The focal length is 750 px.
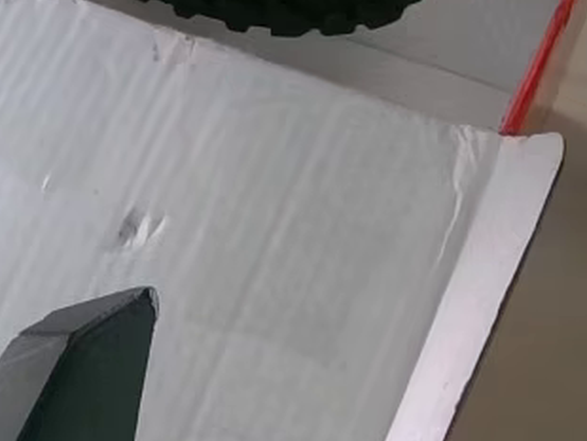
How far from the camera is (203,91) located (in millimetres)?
150

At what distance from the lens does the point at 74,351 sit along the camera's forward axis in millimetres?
75

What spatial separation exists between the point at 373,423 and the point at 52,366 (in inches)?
2.74

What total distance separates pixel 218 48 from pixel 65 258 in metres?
0.05

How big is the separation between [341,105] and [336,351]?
4.7 cm

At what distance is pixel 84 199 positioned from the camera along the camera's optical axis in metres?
0.15

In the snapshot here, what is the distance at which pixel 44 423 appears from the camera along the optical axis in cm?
6.7

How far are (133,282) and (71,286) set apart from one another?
1.2cm

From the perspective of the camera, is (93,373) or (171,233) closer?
(93,373)

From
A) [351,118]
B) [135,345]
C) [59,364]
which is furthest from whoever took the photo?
[351,118]

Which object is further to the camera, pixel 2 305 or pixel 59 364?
pixel 2 305

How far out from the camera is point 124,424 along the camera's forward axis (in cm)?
8.9

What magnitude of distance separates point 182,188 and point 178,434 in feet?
0.15

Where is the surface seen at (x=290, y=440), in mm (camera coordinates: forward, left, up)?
(129, 0, -39)

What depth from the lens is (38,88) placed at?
158 millimetres

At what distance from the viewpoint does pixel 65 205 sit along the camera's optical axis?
15.0 centimetres

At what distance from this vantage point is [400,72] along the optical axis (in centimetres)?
26.2

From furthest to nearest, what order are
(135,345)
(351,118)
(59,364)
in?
(351,118)
(135,345)
(59,364)

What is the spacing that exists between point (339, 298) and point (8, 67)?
0.09 metres

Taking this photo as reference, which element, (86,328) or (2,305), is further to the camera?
(2,305)

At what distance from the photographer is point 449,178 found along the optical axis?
13.7 cm

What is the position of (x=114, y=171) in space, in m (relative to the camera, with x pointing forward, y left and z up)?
(0.150, 0.035, 0.009)

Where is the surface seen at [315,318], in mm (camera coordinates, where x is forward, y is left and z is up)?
(135, -4, -18)
